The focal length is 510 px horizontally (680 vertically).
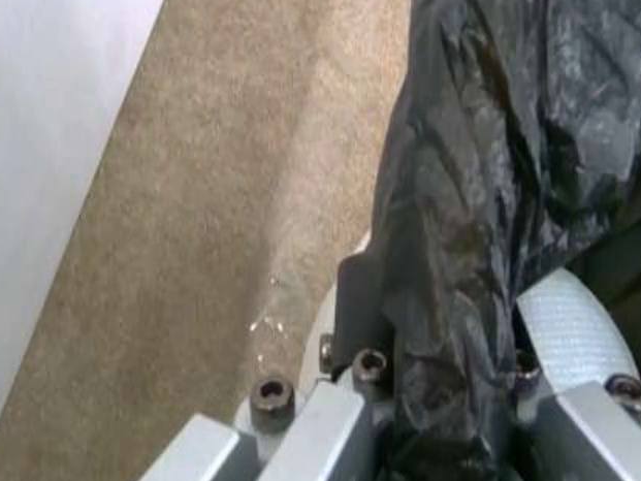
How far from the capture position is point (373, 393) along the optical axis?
3.82 inches

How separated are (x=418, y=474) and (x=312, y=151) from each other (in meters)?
0.40

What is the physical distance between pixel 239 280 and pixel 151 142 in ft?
0.39

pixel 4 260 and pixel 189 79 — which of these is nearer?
pixel 4 260

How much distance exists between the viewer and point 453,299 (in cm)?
9.1

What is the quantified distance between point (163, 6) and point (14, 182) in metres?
0.23

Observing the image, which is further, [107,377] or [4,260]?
[107,377]

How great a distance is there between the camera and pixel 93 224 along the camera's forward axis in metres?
0.41

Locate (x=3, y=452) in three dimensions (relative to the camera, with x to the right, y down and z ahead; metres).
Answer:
(-0.210, 0.107, 0.354)

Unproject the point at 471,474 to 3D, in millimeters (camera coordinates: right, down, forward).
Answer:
(26, 30, 84)

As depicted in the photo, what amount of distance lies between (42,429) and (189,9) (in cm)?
29.9

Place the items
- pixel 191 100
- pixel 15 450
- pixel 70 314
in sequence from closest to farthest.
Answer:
1. pixel 15 450
2. pixel 70 314
3. pixel 191 100

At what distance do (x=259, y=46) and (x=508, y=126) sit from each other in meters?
0.43

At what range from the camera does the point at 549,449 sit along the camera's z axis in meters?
0.09

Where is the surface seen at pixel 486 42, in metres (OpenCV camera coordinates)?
(0.033, -0.029, 0.096)

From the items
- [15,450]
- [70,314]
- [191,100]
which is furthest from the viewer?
[191,100]

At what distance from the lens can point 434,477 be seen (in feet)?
0.28

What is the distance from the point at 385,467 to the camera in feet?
0.32

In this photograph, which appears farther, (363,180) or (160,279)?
(363,180)

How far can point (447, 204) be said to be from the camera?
94 millimetres

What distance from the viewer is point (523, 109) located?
0.09m

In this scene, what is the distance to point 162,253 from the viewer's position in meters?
0.41
